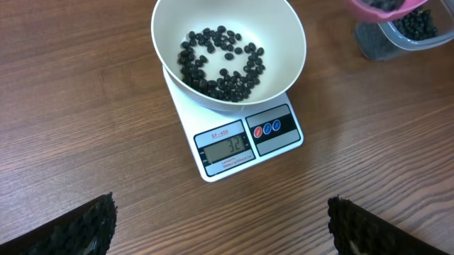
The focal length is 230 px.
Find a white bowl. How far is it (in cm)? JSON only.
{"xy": [265, 21], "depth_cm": 29.9}
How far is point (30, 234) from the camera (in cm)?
6.1
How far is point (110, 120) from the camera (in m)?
0.294
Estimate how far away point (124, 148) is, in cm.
28.8
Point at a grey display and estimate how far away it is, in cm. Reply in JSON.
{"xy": [230, 146], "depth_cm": 29.4}
